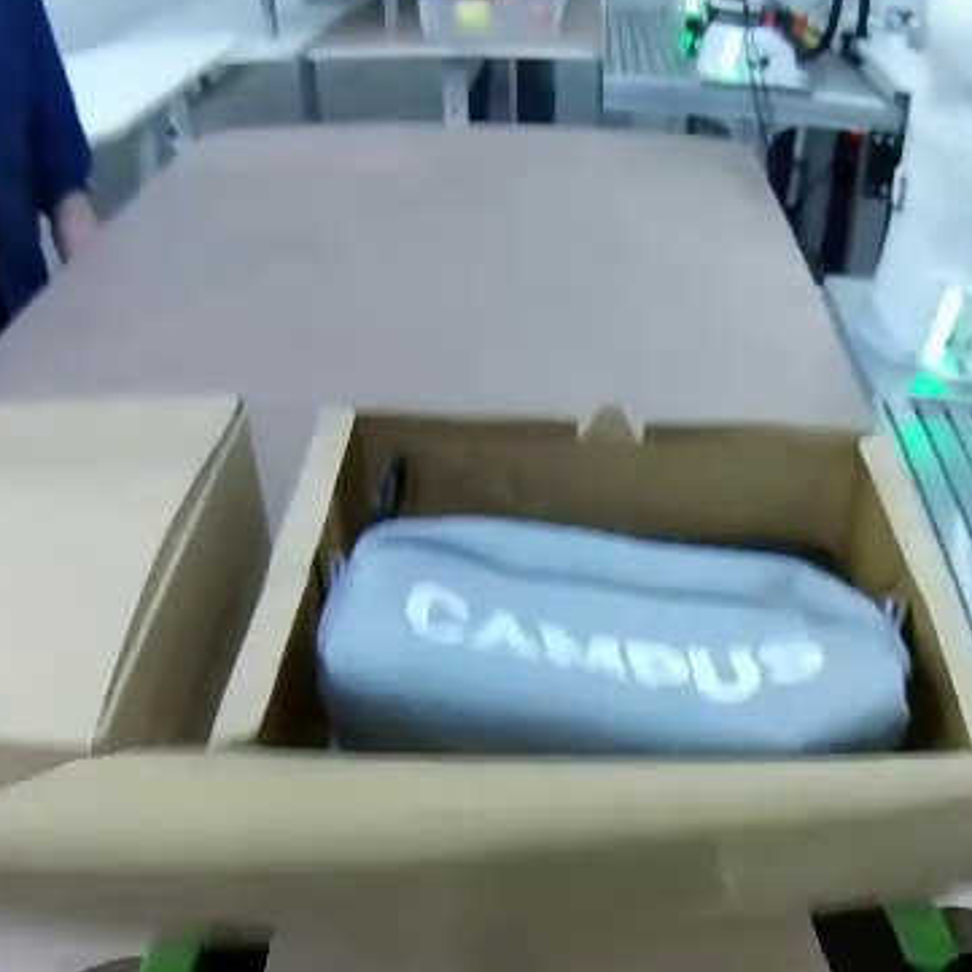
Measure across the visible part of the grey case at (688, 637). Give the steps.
Real size ≈ 20.7 cm
Opposite edges: (316, 632), (903, 640)
Apparent size = √((903 - 316)² + (640 - 632)²) = 587 px
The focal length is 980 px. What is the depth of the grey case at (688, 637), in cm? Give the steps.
Depth = focal length × real size / apparent size = 980 × 20.7 / 587 = 34.6 cm
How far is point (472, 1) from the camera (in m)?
1.716
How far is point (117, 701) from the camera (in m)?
0.283
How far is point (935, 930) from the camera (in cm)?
10.5
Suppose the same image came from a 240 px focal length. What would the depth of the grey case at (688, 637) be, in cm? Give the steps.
Depth = focal length × real size / apparent size = 240 × 20.7 / 587 = 8.5 cm
